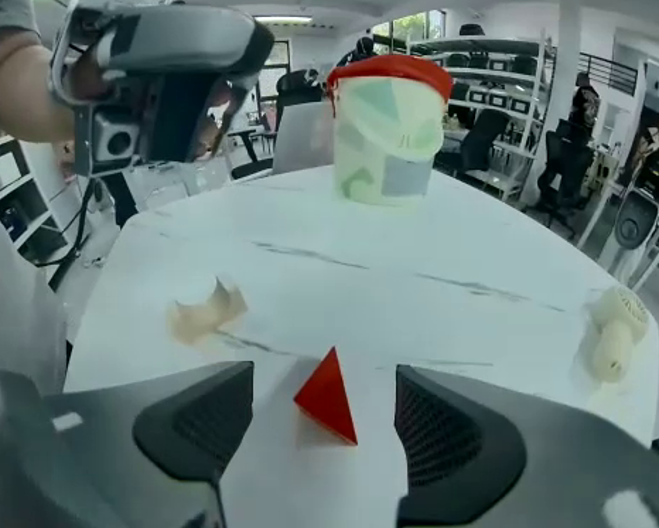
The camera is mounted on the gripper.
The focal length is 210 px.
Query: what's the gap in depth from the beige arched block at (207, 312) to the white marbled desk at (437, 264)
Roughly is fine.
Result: 5 cm
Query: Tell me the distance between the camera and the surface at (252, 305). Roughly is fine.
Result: 19 cm
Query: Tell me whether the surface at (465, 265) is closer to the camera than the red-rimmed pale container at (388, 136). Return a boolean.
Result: True
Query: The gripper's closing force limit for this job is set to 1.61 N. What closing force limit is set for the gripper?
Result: 1.61 N
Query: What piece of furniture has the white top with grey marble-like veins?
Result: Table
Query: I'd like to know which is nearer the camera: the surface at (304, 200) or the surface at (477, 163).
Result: The surface at (304, 200)
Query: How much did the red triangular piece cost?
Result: Can't tell from the photo
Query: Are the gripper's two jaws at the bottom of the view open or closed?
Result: Open
